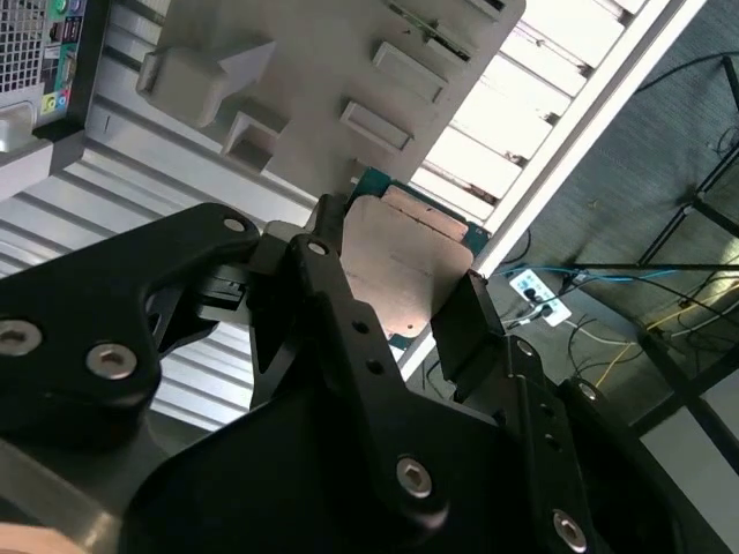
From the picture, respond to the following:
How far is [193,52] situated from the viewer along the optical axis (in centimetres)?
22.1

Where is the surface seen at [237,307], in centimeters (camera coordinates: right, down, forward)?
(-3.1, 0.8, 10.9)

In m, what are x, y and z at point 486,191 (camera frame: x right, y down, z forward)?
(0.101, -0.071, 0.390)

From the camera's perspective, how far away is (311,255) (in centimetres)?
10.7

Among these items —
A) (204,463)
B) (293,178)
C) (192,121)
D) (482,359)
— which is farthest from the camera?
(293,178)

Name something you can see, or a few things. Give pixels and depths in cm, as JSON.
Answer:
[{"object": "cpu", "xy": [408, 256], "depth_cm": 14.6}]

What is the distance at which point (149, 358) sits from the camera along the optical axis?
0.216 feet

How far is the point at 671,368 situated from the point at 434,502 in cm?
150.7

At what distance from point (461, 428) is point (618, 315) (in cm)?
148.1

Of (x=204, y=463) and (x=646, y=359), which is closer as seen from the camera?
(x=204, y=463)

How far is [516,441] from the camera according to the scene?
0.281ft

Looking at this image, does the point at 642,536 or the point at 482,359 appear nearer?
the point at 642,536

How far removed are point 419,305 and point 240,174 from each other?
0.938ft

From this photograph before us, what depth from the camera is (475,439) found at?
8.5cm

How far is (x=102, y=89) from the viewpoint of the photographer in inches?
14.12

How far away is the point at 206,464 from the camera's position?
60 mm

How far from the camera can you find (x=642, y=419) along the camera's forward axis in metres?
1.645

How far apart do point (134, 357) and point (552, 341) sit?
1.574 m
